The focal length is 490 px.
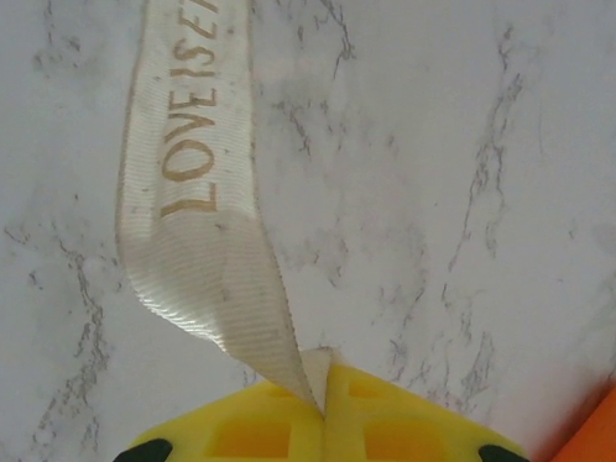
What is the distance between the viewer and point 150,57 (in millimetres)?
139

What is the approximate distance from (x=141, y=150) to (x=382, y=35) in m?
0.09

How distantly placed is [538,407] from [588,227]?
112mm

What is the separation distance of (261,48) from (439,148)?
3.14 inches

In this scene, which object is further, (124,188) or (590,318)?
(590,318)

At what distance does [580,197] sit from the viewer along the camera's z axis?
9.10 inches

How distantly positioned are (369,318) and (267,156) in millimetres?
84

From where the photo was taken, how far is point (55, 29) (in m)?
0.13

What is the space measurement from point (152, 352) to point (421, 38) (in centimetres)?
14.5

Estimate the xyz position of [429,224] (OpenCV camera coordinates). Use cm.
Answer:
(5.0, -0.3, 19.9)

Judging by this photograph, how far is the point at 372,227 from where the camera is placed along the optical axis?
0.19 metres

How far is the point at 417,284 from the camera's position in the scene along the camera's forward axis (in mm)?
208

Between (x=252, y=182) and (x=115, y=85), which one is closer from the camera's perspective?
(x=115, y=85)

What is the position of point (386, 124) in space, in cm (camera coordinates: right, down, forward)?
(2.9, -3.9, 17.6)

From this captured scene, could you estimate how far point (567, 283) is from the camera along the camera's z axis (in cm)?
24.9

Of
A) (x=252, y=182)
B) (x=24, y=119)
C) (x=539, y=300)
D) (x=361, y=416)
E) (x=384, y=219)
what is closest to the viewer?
(x=361, y=416)

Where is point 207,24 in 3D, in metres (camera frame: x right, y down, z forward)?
(-0.029, -0.060, 0.142)

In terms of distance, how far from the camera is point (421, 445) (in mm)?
69

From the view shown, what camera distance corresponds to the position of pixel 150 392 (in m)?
0.17

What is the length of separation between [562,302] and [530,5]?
0.497 feet

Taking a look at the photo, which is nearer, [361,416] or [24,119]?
[361,416]

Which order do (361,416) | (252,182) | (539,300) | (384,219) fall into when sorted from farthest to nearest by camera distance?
1. (539,300)
2. (384,219)
3. (252,182)
4. (361,416)

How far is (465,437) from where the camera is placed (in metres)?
0.07
